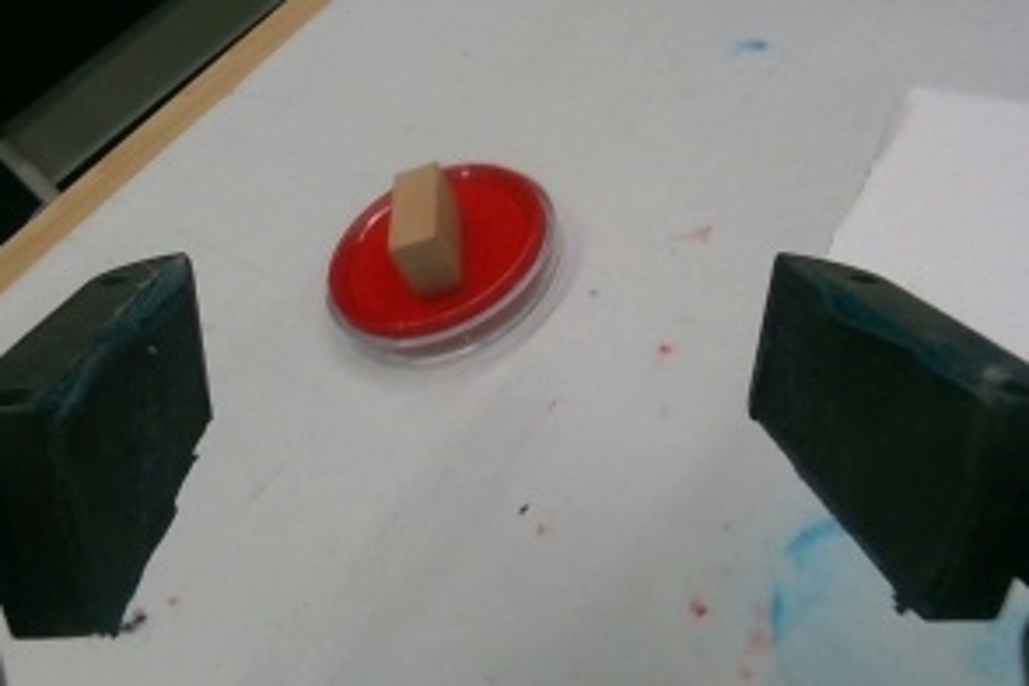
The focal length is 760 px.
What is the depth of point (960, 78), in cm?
22.7
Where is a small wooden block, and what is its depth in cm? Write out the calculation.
Location: (421, 201)
Edges: (425, 166), (425, 295)
Apparent span = 295 - 166 = 129 px
True span: about 4.1 cm
Depth = focal length * true span / apparent span = 760 * 4.1 / 129 = 24.2 cm
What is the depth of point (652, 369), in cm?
20.5
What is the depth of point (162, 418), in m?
0.093
